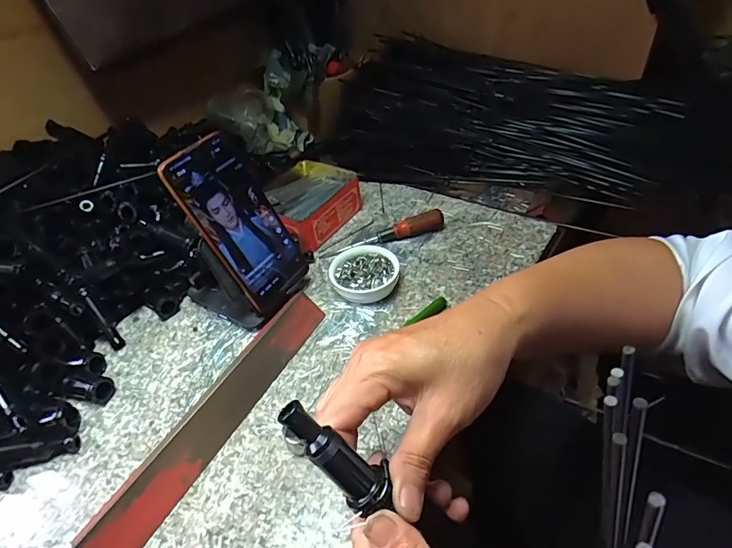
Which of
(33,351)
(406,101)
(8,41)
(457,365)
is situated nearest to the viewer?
(457,365)

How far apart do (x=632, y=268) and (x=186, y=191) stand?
362mm

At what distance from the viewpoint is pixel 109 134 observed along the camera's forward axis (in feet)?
2.047

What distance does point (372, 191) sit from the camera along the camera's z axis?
63.2 centimetres

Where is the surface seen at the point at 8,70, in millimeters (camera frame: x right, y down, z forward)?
(-434, -248, 536)

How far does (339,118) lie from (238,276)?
1.333 feet

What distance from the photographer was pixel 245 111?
2.383 feet

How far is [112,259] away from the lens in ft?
1.508

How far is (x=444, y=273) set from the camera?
48.8 centimetres

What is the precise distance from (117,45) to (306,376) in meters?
0.482

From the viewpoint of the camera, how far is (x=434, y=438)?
22.7 centimetres

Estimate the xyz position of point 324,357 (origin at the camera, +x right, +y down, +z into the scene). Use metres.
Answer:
(-0.040, 0.079, 0.419)

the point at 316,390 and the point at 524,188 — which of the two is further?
the point at 524,188

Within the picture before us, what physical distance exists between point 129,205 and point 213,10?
1.344 ft

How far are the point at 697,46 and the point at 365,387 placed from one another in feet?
2.714

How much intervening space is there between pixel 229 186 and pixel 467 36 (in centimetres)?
63.3

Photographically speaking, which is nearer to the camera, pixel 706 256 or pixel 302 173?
pixel 706 256

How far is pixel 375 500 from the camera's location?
0.217 m

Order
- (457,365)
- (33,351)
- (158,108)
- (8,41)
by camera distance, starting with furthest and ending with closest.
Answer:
1. (158,108)
2. (8,41)
3. (33,351)
4. (457,365)

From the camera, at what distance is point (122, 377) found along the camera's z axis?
42.8 cm

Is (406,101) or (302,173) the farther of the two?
(406,101)

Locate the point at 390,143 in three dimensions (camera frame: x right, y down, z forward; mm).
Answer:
(38, -207, 697)

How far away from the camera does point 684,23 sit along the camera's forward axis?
664 mm
